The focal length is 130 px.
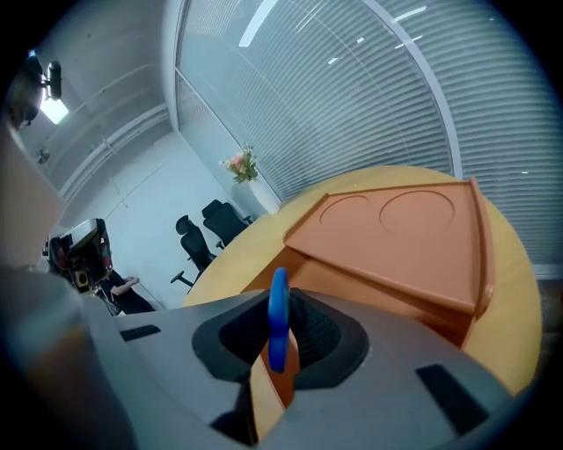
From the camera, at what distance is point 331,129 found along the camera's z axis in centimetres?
47.6

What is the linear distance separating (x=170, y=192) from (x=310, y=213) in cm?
225.1

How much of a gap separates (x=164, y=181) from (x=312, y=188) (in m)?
2.18

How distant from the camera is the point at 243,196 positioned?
163.2cm

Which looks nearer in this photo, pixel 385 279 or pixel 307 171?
pixel 385 279

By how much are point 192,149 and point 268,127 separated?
5.567ft

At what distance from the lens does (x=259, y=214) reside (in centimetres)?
170.7

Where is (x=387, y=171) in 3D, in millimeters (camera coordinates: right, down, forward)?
(326, -159, 331)

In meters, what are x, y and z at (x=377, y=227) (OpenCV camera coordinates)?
(0.109, 0.004, 0.132)

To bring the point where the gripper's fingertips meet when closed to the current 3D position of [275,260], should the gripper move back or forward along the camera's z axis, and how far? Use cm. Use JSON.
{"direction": "forward", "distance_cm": 11.5}

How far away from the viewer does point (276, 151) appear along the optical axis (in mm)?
767

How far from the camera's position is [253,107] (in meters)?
0.61

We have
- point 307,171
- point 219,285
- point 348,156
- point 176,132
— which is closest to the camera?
point 219,285

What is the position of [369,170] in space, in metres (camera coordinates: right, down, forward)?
(0.320, -0.191, 0.413)

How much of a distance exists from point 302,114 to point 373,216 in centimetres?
60.1

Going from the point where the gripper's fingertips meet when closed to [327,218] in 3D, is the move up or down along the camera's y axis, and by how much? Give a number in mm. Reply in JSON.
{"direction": "up", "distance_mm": 61}

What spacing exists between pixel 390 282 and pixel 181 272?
1756 mm

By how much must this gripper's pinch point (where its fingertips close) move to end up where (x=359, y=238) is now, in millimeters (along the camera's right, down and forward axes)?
(95, -36, 31)

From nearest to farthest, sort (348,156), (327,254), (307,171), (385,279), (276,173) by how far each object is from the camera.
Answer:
1. (385,279)
2. (327,254)
3. (348,156)
4. (307,171)
5. (276,173)

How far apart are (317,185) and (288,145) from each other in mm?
279

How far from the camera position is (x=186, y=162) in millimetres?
1684

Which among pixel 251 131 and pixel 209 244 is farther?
pixel 209 244

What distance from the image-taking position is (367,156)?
457 millimetres

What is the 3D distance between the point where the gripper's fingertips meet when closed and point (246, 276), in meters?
0.28

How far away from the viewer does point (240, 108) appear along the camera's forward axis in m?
0.66

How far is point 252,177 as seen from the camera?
1.963 feet

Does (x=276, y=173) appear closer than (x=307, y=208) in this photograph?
No
